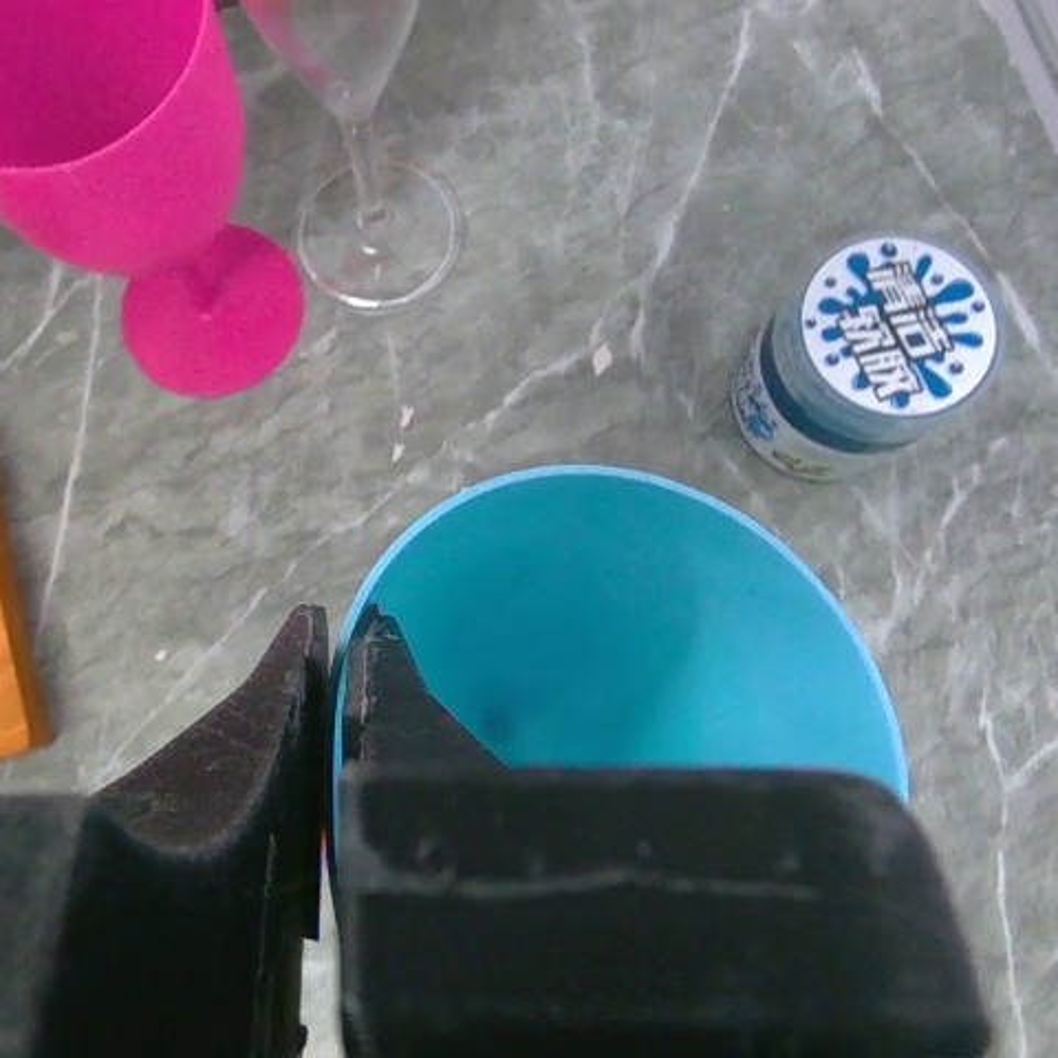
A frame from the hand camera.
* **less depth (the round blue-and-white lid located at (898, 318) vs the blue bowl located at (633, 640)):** blue bowl
